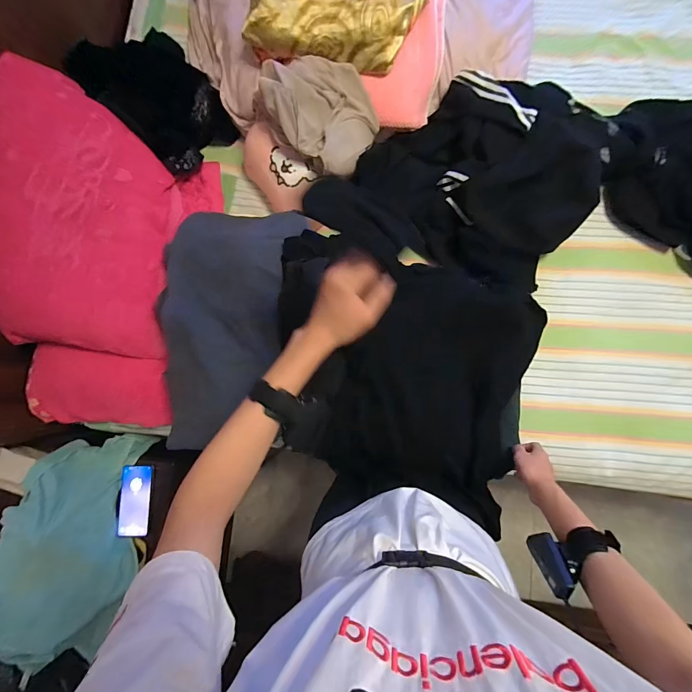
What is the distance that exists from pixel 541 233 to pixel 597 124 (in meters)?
0.277

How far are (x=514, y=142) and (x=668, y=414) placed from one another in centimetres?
75.1

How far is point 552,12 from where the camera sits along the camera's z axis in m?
0.932

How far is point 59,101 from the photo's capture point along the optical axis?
71.7cm

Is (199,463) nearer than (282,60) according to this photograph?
Yes

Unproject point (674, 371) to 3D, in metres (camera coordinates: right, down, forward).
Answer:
(0.790, 0.061, 0.788)

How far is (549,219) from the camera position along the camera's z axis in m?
0.756

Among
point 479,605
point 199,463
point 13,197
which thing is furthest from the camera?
point 13,197

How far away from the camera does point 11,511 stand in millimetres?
696

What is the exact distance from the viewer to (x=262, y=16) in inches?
28.25

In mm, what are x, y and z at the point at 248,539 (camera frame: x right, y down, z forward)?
(-395, 783, 1323)

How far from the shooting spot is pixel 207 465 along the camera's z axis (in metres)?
0.351

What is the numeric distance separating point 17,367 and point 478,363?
115.2 centimetres

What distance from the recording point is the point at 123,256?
0.744m

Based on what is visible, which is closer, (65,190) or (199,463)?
(199,463)

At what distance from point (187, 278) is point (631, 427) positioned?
43.50 inches

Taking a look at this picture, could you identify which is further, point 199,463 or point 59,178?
point 59,178

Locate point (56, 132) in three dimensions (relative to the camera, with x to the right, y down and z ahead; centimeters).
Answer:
(-62.2, -45.9, 70.5)

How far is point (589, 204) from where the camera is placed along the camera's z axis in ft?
2.352

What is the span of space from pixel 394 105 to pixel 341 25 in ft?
0.599

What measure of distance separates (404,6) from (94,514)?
1.273 m

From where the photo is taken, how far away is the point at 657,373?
31.38 inches

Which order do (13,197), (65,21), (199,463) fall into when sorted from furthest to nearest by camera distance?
(65,21) → (13,197) → (199,463)
